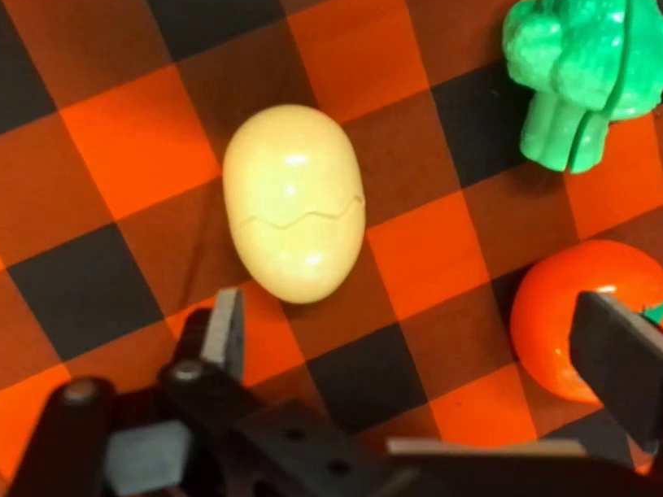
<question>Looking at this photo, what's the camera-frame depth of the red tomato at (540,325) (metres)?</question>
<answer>0.218 meters</answer>
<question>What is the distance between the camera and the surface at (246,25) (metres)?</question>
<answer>0.195 meters</answer>
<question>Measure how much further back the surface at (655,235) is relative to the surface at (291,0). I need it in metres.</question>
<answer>0.057 meters</answer>
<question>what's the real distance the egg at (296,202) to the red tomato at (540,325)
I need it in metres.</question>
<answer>0.105 meters</answer>
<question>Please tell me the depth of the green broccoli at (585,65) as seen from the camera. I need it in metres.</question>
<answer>0.176 meters</answer>
